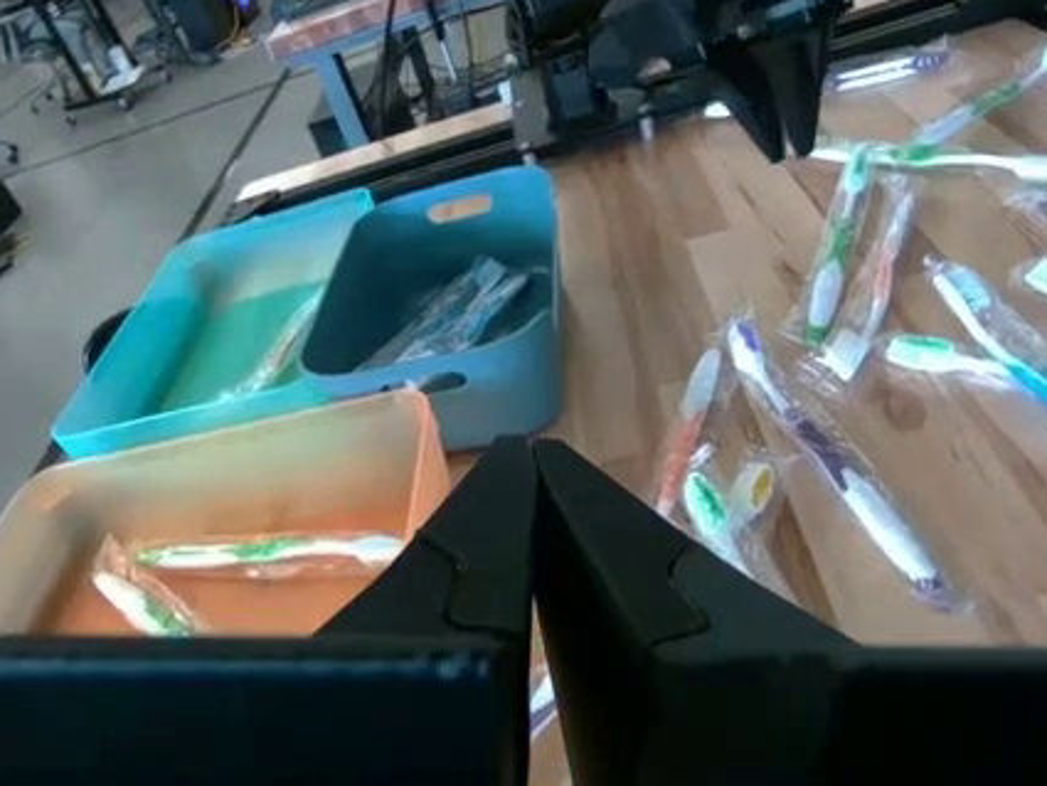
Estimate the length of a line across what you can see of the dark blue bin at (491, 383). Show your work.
True size ≈ 15.5 cm
Opposite edges: (320, 313), (559, 307)
Apparent size = √((559 − 320)² + (313 − 307)²) = 239 px
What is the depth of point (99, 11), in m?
5.411
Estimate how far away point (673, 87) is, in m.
0.704
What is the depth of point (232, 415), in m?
0.466
